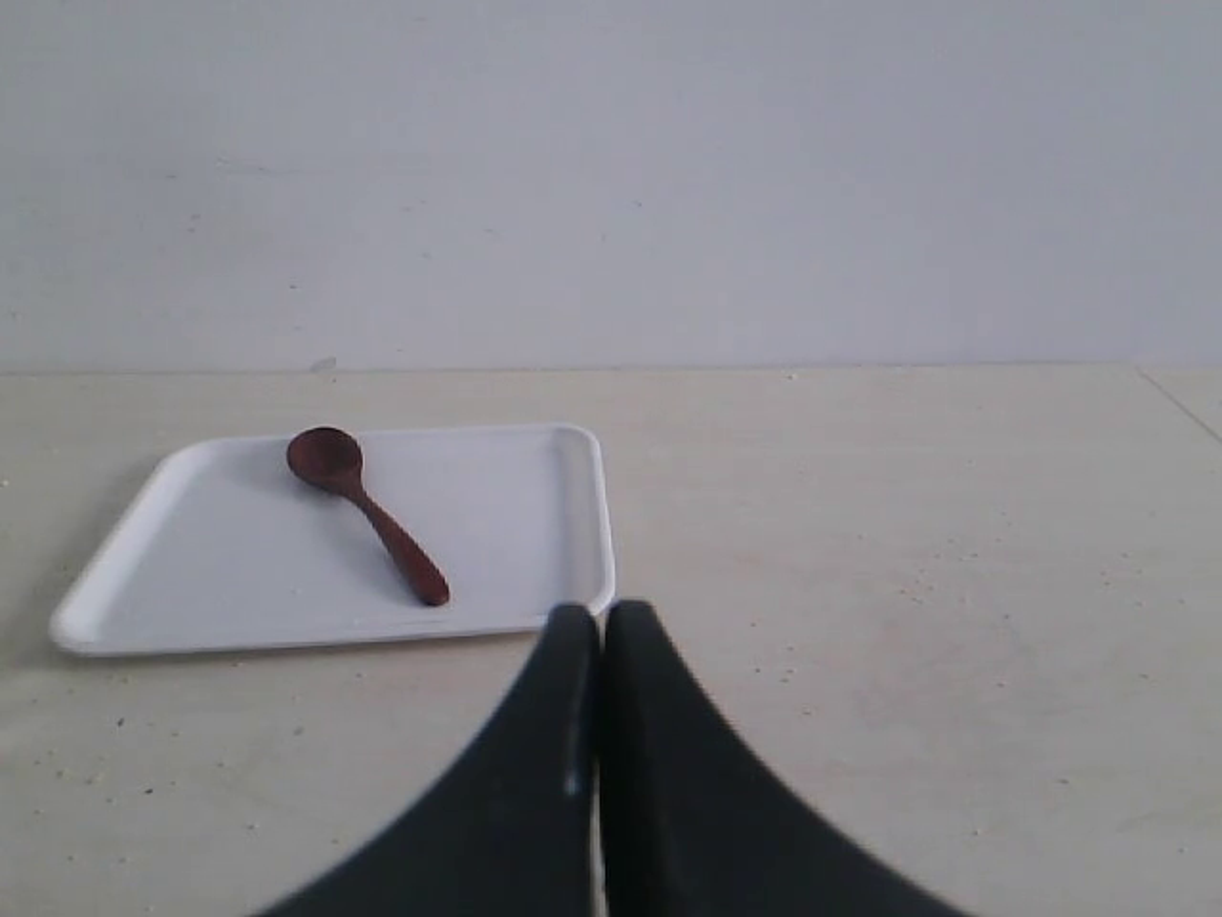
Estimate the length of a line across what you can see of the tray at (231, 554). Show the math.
True size ~ 26.0 cm
Edge pixels: (99, 552), (608, 522)
Size in the image = sqrt((608 - 99)**2 + (552 - 522)**2) = 510 px
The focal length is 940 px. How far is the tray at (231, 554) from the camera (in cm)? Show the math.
Distance from the camera = focal length * true size / size in the image = 940 * 26.0 / 510 = 47.9 cm
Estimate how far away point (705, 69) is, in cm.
59.7
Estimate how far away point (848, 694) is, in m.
0.400
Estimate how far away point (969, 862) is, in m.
0.329
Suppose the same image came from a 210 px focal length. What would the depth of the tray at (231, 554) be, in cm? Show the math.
Distance from the camera = focal length * true size / size in the image = 210 * 26.0 / 510 = 10.7 cm
